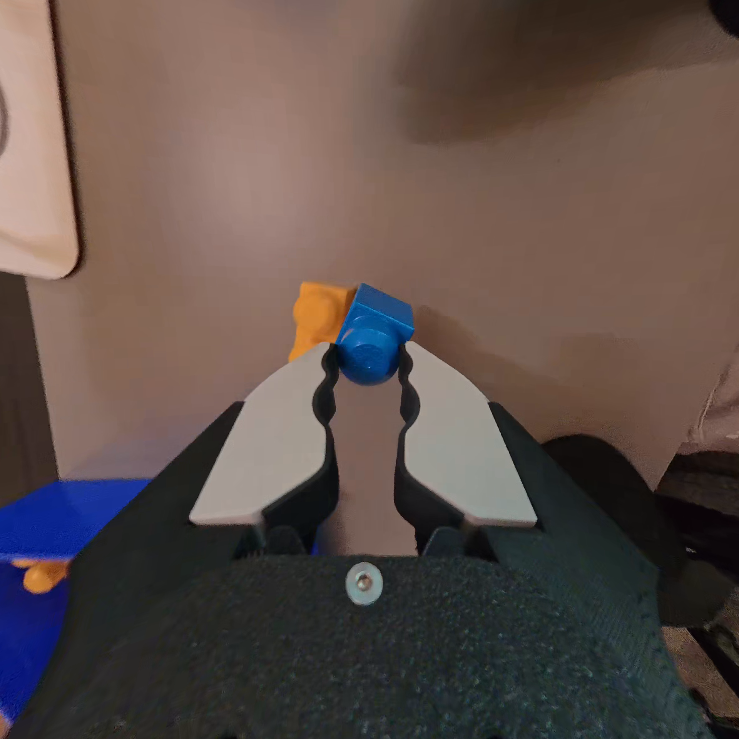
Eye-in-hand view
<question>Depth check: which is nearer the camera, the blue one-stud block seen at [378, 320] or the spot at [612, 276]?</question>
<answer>The blue one-stud block seen at [378, 320].</answer>
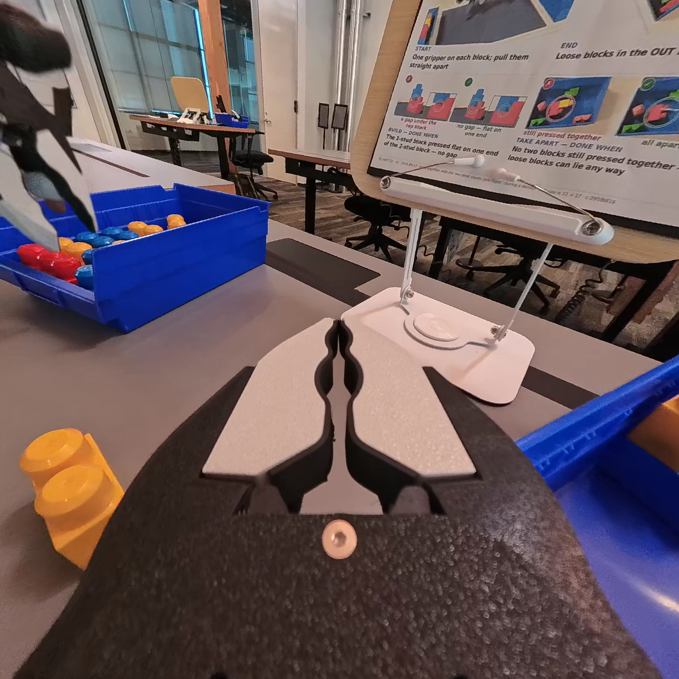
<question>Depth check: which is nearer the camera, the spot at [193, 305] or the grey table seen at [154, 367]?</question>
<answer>The grey table seen at [154, 367].</answer>
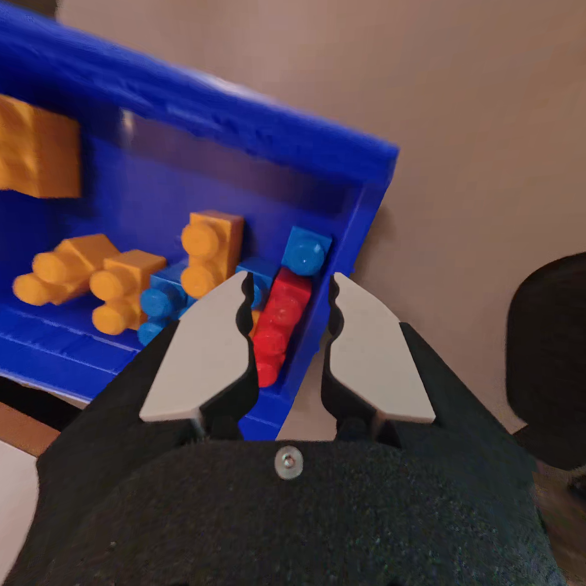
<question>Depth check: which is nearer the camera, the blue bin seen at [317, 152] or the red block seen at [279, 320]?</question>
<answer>The blue bin.</answer>
